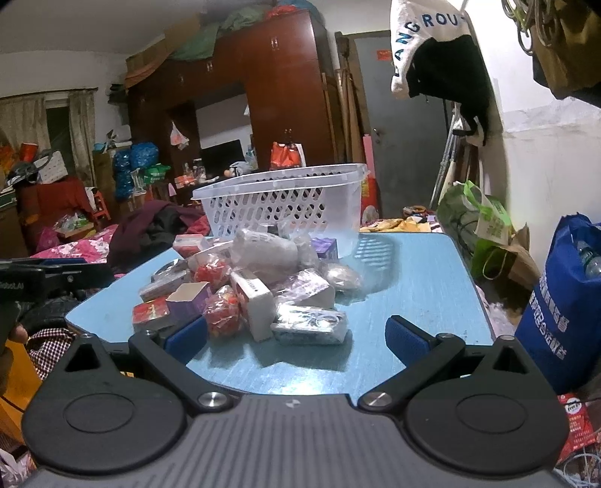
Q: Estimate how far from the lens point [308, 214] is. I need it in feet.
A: 1.3 feet
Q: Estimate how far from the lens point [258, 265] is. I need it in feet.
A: 1.0 feet
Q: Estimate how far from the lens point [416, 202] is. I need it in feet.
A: 8.6 feet
